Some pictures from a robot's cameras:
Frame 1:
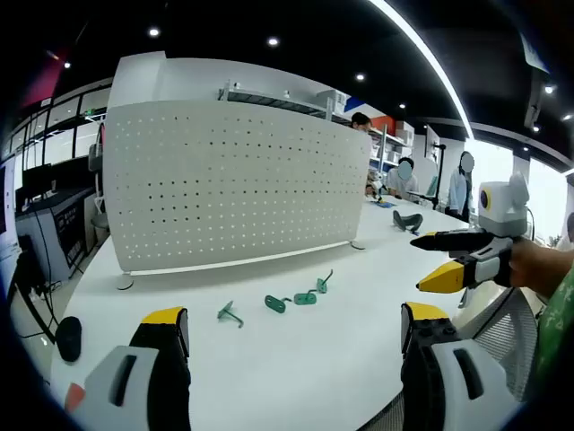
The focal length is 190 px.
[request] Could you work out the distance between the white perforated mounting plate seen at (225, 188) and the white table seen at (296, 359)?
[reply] 0.34m
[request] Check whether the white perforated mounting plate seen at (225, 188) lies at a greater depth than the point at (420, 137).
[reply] no
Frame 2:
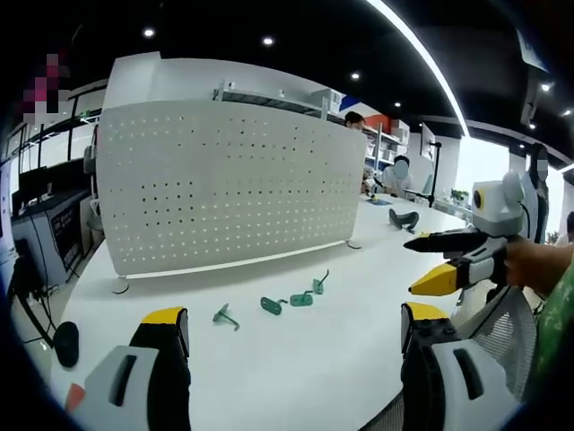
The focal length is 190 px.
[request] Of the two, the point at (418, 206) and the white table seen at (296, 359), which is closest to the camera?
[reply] the white table seen at (296, 359)
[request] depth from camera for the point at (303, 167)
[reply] 0.46m
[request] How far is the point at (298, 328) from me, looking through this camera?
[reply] 0.28m
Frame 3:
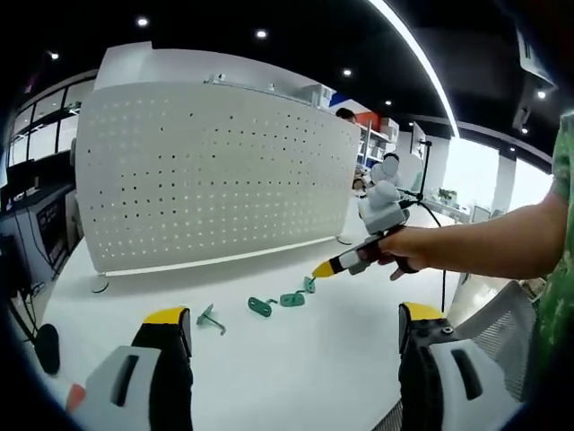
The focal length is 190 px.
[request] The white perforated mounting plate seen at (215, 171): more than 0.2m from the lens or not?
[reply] yes
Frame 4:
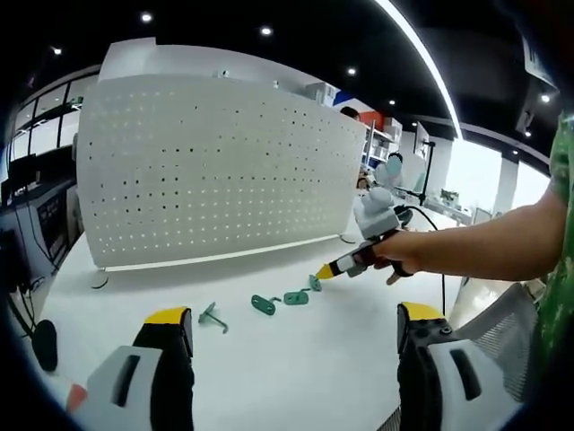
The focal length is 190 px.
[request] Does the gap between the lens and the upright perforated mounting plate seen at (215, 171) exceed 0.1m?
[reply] yes
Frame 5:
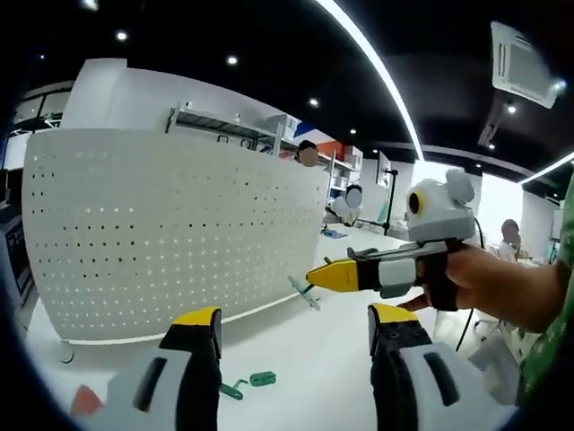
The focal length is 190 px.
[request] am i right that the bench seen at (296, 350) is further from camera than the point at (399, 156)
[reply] no
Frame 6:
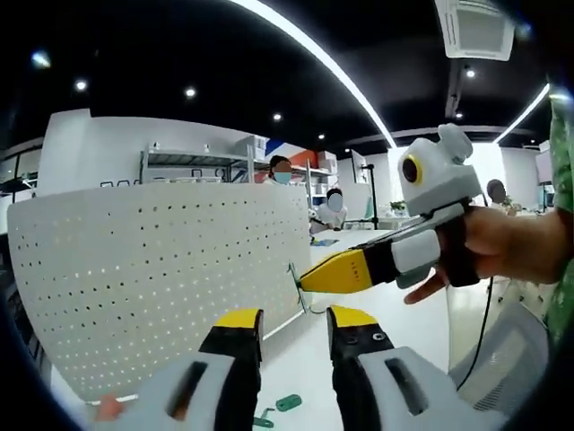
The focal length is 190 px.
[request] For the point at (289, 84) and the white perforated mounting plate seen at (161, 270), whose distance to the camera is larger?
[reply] the point at (289, 84)
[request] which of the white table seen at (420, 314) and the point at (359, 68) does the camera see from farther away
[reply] the point at (359, 68)
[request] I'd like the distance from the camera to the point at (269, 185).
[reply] 0.42m
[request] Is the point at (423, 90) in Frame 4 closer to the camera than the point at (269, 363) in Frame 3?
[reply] no
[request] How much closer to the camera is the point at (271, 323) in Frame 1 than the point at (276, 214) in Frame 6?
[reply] 0.15m
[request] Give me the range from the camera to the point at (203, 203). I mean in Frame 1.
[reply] 0.36m
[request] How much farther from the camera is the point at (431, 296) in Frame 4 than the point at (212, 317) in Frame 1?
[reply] 0.07m
